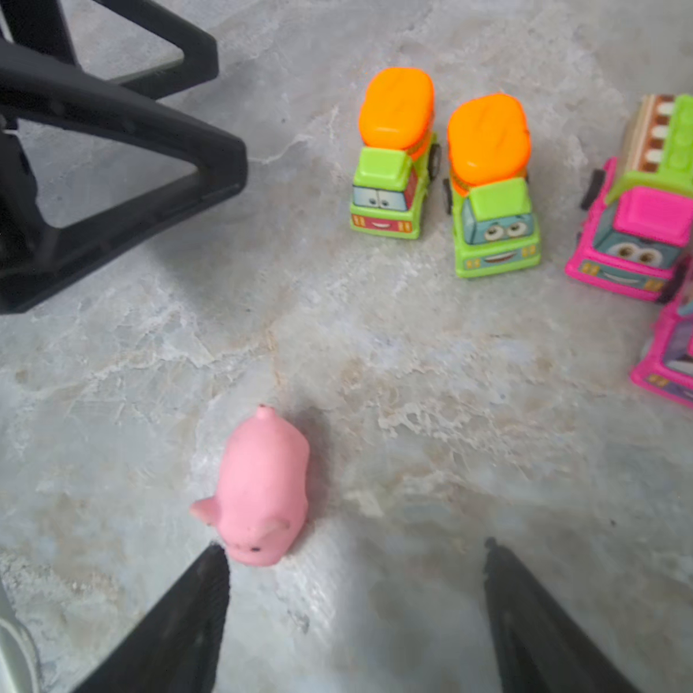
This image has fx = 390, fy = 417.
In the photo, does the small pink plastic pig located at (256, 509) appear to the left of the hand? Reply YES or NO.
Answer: YES
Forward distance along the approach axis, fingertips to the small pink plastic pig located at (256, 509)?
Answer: approximately 0.027 m
